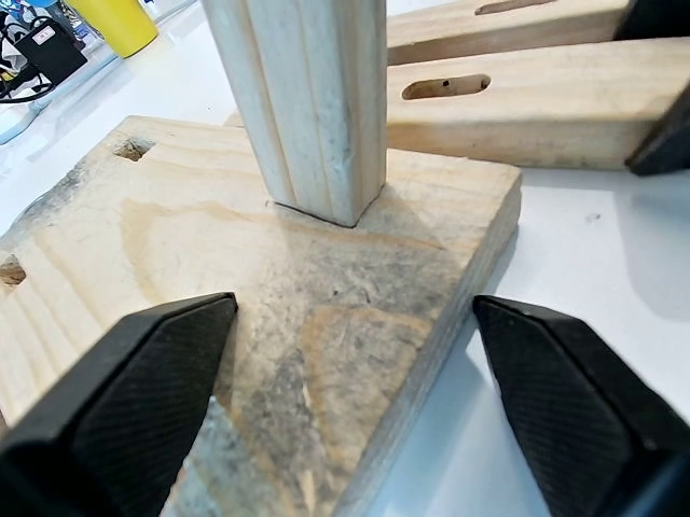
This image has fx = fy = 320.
Question: whats closer to the camera point x=429, y=57 or point x=243, y=72
Answer: Point x=243, y=72

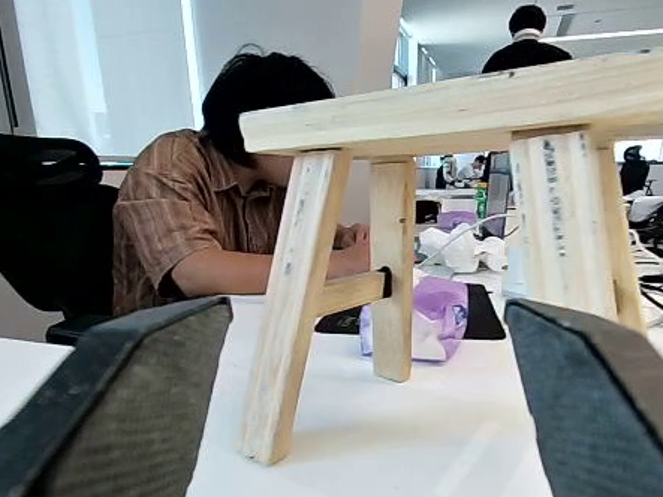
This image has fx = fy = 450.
Question: whats closer to the camera point x=541, y=93 or point x=312, y=180
Answer: Point x=541, y=93

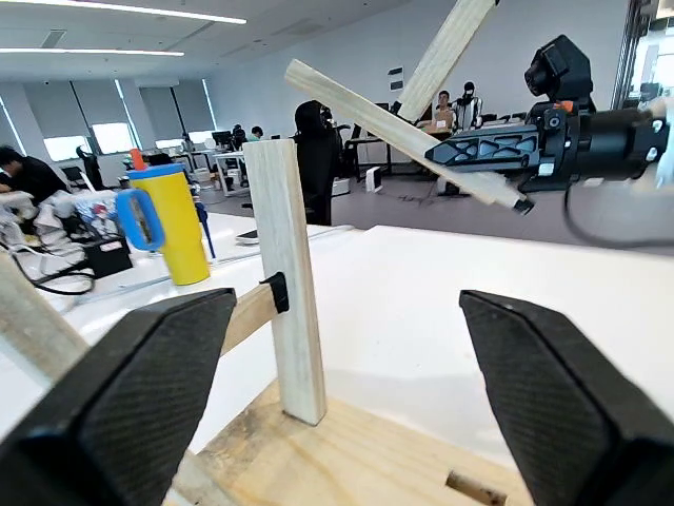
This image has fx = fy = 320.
Question: whats closer to the camera point x=245, y=309 or point x=203, y=378
Answer: Point x=203, y=378

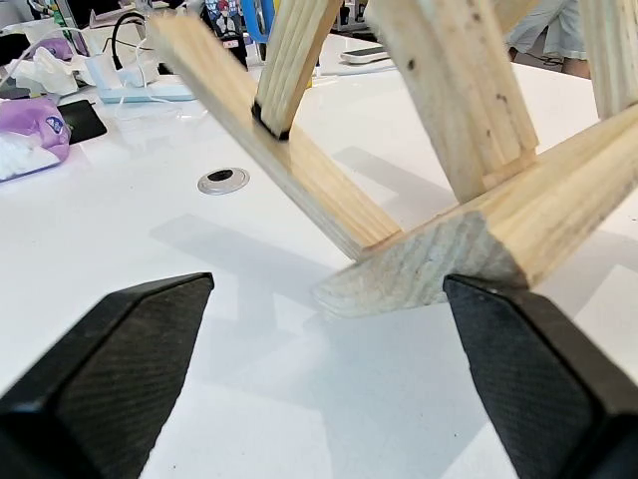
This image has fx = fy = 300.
Question: whats closer to the camera point x=40, y=227 or point x=507, y=204
Answer: Point x=507, y=204

